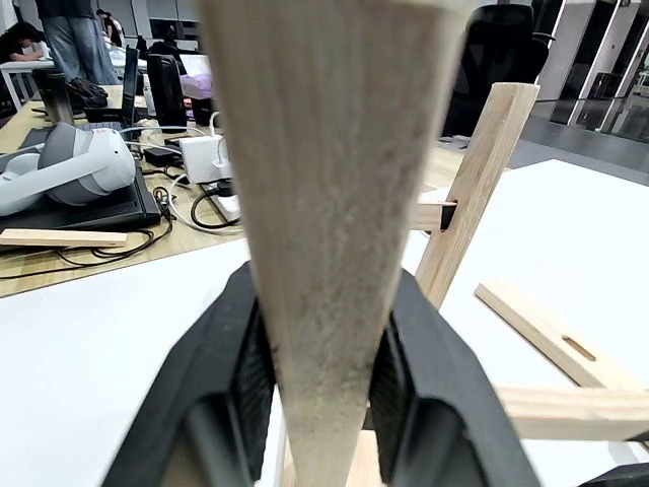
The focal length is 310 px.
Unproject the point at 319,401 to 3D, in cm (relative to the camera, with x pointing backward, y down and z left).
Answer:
(-7.4, 3.6, 0.1)

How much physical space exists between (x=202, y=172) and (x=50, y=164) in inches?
7.90

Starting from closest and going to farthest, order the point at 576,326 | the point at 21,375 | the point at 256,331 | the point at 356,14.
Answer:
1. the point at 356,14
2. the point at 256,331
3. the point at 21,375
4. the point at 576,326

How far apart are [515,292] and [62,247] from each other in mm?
570

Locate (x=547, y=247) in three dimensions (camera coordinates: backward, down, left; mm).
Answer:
(-480, -7, -349)

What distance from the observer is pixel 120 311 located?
31.6cm

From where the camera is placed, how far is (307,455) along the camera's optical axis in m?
0.09

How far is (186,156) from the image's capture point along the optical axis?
518mm

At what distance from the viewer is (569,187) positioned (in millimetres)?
726

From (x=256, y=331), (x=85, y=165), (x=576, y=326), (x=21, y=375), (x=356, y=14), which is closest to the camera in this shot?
(x=356, y=14)

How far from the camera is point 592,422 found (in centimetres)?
10.4

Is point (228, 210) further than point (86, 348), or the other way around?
point (228, 210)

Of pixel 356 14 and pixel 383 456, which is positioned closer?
pixel 356 14

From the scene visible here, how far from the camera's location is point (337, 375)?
6.8 cm

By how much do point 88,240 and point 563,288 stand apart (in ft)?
2.01

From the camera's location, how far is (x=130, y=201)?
0.48 metres

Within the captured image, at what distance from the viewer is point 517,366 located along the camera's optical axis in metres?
0.29

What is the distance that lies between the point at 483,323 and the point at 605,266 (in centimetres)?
26.4

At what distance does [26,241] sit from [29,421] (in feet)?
0.80

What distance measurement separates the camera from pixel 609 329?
33.6 centimetres

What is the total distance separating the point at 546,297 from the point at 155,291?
462 mm

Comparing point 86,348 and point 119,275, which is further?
point 119,275

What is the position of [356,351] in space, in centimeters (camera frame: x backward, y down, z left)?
(-6.3, 2.1, -0.7)
